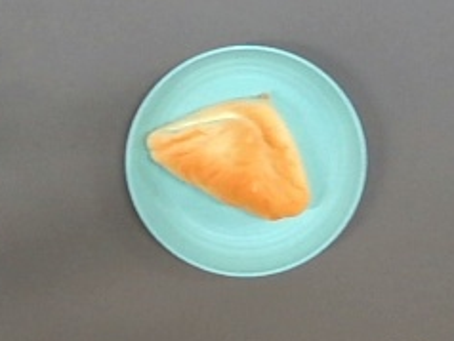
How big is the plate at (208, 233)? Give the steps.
True span ≈ 20.1 cm
Opposite edges: (126, 160), (365, 160)
Apparent span = 365 − 126 = 239 px
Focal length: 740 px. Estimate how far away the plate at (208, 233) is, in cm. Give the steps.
Distance = focal length × true span ÷ apparent span = 740 × 20.1 ÷ 239 = 62.2 cm
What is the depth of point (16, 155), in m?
0.634
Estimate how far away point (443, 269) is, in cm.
64.9
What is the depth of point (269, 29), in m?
0.615
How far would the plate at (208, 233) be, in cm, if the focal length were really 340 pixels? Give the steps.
Distance = focal length × true span ÷ apparent span = 340 × 20.1 ÷ 239 = 28.6 cm
